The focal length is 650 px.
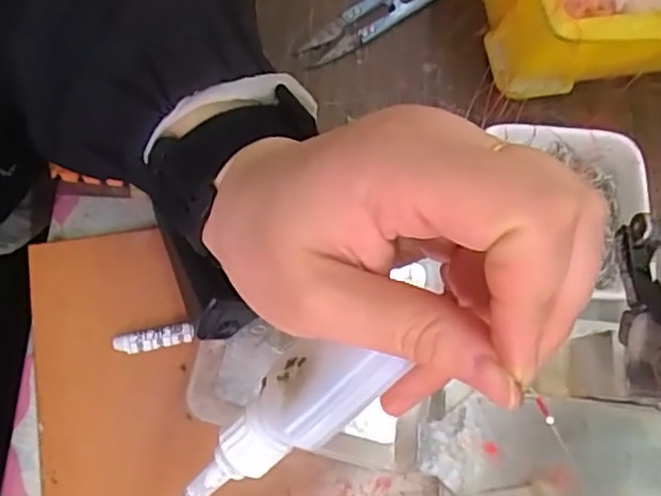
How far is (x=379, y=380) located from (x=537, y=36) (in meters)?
0.19

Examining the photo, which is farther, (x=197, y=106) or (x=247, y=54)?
(x=247, y=54)

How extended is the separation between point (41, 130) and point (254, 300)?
0.12 metres

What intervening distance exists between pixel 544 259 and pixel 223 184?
0.363ft

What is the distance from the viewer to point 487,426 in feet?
0.96

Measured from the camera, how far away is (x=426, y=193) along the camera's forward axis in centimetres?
15.7

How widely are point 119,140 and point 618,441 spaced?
24.6 cm

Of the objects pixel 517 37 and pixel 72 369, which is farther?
pixel 517 37

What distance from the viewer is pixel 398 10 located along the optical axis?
360mm

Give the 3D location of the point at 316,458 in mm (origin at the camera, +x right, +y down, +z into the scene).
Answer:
(-7, 93, 299)

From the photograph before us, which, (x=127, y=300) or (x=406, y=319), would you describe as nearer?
(x=406, y=319)

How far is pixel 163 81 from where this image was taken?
0.740ft

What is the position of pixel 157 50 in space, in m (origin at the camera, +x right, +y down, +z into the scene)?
(-0.062, -0.071, 0.227)

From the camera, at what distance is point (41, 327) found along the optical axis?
29.5 centimetres

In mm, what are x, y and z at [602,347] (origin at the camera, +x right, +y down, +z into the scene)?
(109, 39, 277)

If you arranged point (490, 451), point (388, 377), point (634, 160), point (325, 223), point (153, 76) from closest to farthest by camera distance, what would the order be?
1. point (325, 223)
2. point (388, 377)
3. point (153, 76)
4. point (490, 451)
5. point (634, 160)

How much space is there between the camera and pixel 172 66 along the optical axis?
22.6 cm

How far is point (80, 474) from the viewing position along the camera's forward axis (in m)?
0.28

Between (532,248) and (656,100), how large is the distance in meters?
0.27

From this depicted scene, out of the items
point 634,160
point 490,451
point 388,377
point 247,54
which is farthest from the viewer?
point 634,160

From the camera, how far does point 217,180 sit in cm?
22.1

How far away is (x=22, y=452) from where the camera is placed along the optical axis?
28.6 centimetres
